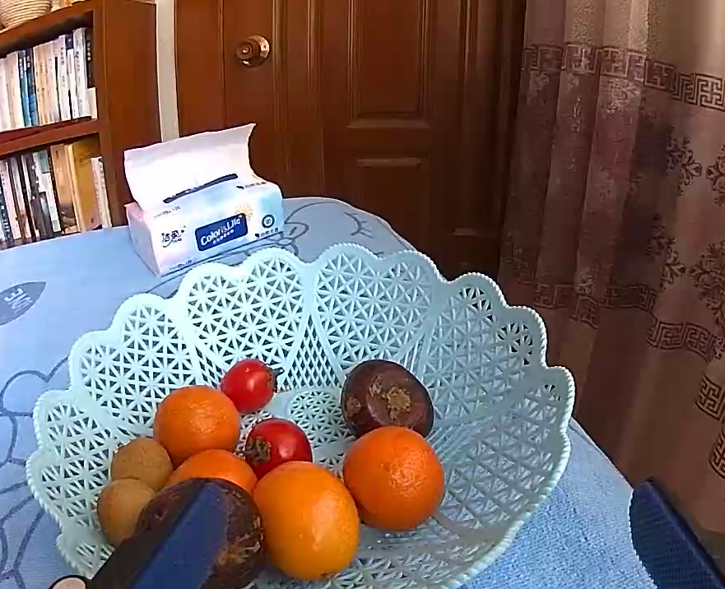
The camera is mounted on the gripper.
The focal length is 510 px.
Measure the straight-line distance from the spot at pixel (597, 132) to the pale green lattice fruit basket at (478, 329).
0.591 meters
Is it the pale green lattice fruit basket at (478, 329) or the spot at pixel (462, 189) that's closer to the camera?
The pale green lattice fruit basket at (478, 329)
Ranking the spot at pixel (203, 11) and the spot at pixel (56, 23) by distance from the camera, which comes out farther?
The spot at pixel (203, 11)
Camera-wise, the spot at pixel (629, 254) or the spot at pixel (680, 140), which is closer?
The spot at pixel (680, 140)
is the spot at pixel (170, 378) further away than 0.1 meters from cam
Yes
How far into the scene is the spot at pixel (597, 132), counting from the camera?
0.675 meters
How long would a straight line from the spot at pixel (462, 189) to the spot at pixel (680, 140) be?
0.579 meters
